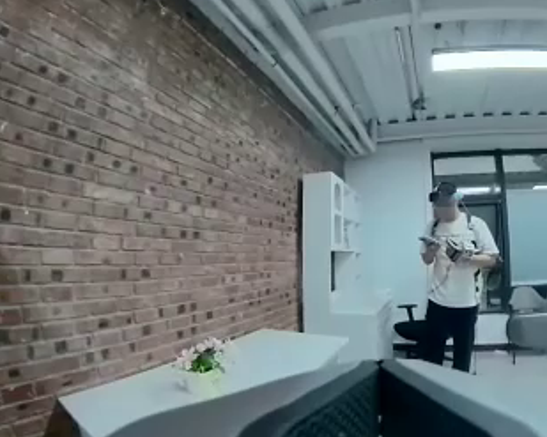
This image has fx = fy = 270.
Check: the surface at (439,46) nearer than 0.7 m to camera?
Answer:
No.
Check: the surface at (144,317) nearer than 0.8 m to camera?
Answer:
No.
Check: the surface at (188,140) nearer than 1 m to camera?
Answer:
No.
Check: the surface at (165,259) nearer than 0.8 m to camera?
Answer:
No.
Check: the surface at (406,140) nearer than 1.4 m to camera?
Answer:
No.
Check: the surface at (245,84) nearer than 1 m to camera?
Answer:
No.
